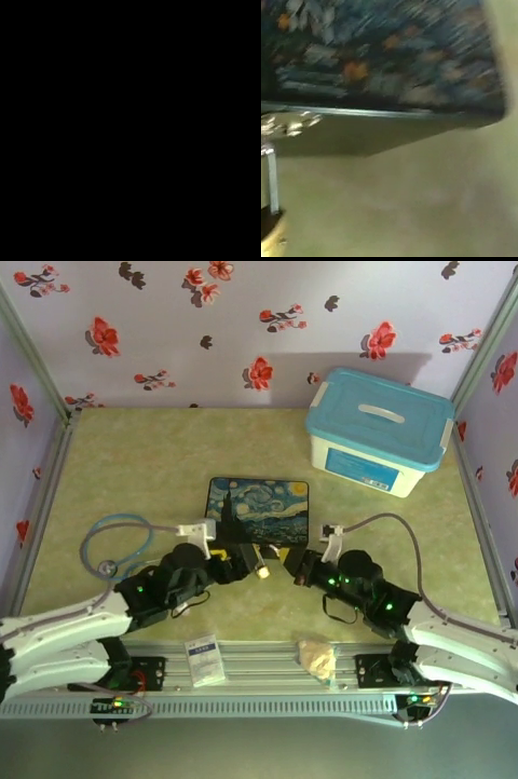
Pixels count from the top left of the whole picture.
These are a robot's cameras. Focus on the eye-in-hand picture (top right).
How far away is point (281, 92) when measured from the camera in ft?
0.420

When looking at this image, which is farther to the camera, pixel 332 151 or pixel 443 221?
pixel 443 221

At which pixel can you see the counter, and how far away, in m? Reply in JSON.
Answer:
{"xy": [410, 212], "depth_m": 0.281}

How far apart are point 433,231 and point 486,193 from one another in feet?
0.223

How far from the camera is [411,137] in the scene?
223 mm

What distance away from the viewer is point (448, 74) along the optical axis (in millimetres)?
190

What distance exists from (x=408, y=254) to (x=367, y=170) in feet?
0.176

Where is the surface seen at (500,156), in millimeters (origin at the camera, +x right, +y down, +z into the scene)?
(84, 21, 371)

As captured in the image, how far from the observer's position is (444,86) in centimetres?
18.5

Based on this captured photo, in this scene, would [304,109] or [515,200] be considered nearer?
[304,109]

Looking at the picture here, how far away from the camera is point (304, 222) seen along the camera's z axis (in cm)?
22.4

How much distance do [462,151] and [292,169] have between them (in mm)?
147

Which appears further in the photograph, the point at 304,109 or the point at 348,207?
the point at 348,207

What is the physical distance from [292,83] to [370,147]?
0.352ft

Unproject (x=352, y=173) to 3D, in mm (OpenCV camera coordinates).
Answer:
(-21, 25, 255)

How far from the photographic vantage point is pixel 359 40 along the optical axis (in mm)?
157

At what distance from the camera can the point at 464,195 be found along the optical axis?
32.4cm

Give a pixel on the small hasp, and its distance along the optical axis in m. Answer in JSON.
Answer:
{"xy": [270, 125], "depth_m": 0.135}

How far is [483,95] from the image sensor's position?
20.5 centimetres
